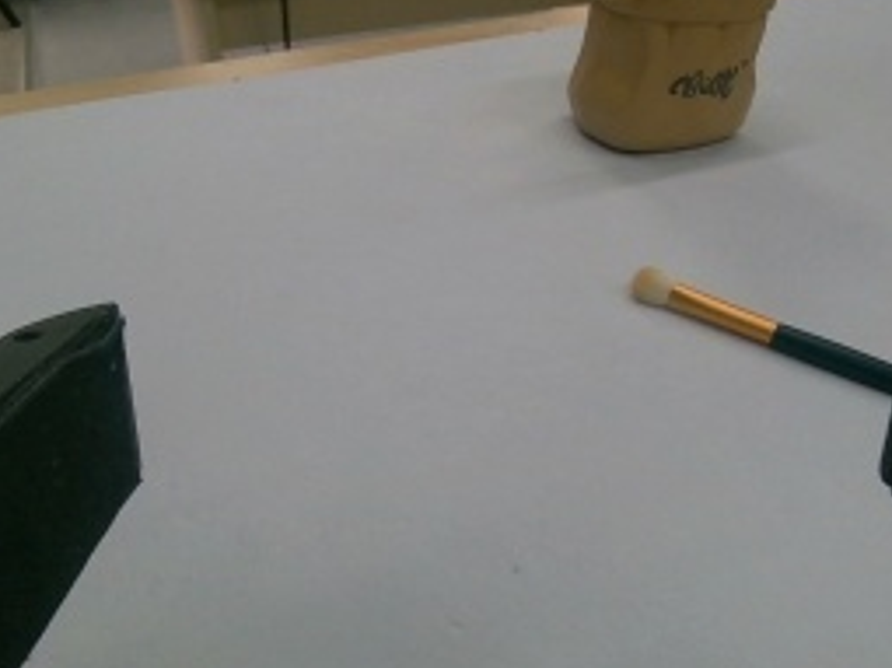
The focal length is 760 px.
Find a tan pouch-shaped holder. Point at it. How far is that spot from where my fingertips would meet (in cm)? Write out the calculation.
Where the fingertips would meet: pixel (497, 335), depth ≈ 11.2 cm
Tan pouch-shaped holder: pixel (676, 50), depth ≈ 31.9 cm
Ahead = object depth − fingertip depth = 31.9 − 11.2 = 20.7 cm
Right of the fingertips ≈ 9.4 cm
Down from the fingertips ≈ -11.6 cm
Distance = √(ahead² + right² + down²) = √(20.7² + 9.4² + (-11.6)²) = 25.5 cm
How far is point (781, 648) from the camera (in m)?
0.160
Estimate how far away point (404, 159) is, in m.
0.348
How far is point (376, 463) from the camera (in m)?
0.201
